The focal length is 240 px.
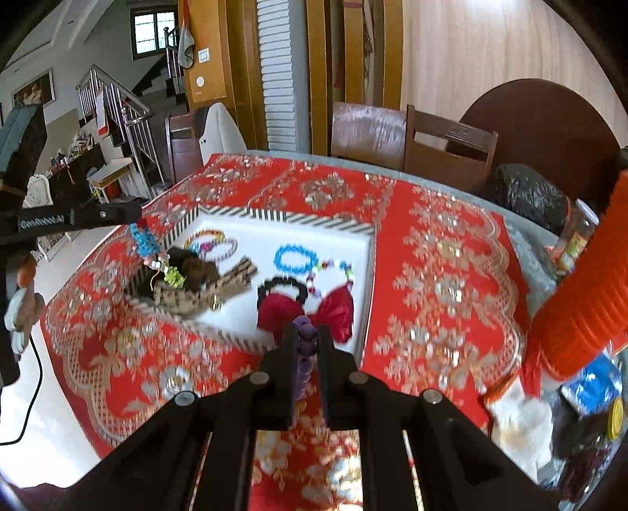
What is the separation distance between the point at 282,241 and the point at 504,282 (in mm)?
392

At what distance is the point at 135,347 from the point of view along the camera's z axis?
0.25 metres

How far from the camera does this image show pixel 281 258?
0.36 m

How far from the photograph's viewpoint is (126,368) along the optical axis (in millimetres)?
232

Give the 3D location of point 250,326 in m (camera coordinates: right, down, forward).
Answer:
(-0.064, 0.069, 0.280)

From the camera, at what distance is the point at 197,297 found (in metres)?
0.28

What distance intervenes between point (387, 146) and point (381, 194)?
546 millimetres

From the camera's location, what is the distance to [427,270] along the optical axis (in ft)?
1.10

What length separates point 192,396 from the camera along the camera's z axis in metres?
0.06

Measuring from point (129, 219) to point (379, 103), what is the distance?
3.624 feet

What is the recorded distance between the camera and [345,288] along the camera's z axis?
27.2 cm

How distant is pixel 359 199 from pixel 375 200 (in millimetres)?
35

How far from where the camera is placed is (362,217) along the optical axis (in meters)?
0.43

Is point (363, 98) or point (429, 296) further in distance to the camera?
point (363, 98)

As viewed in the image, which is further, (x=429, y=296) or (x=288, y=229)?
(x=288, y=229)

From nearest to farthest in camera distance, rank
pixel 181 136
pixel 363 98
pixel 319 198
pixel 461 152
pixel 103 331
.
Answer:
pixel 103 331 → pixel 319 198 → pixel 461 152 → pixel 363 98 → pixel 181 136

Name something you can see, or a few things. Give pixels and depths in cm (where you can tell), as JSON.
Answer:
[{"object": "red tablecloth", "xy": [451, 283], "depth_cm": 31.3}, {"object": "purple bead bracelet", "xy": [305, 342]}]

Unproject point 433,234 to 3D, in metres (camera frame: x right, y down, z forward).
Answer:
(0.242, -0.065, 0.398)
